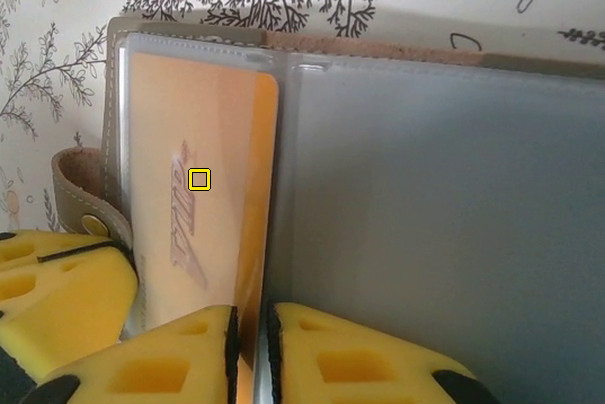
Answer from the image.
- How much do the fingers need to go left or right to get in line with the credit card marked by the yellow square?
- Left by 1.2 cm
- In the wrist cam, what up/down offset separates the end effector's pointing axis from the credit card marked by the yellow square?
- Up by 2.3 cm
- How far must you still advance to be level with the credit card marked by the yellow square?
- 2.2 cm
